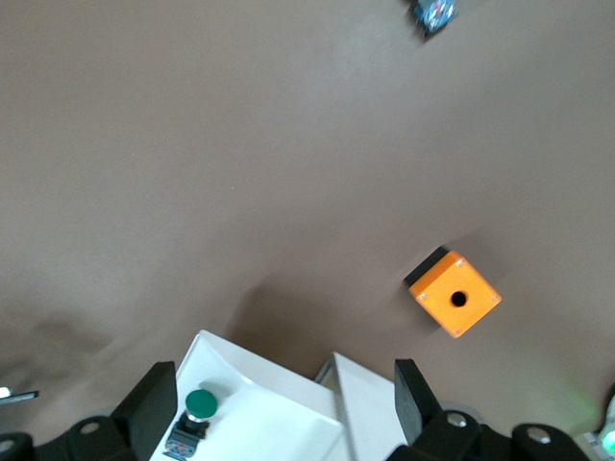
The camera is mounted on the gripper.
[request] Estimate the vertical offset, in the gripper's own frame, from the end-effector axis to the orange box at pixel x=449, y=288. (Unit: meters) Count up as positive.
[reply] -0.040
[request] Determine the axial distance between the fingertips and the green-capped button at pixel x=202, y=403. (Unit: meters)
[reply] 0.241
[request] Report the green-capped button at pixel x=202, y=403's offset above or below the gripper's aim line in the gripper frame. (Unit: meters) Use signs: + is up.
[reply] -0.165
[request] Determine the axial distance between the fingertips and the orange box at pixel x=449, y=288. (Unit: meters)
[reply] 0.273
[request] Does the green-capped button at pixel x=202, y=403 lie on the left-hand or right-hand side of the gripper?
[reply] left
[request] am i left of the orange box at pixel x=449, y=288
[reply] yes
